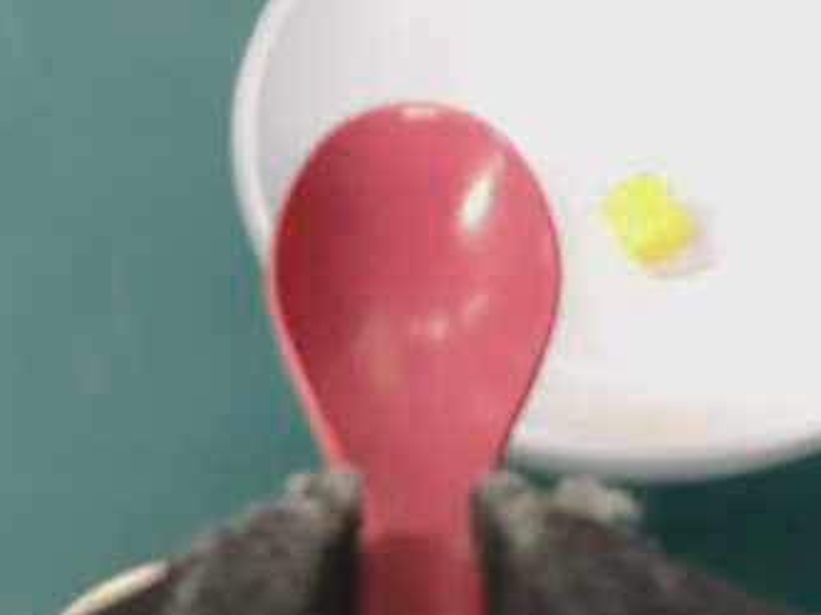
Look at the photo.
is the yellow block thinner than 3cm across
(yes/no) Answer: Yes.
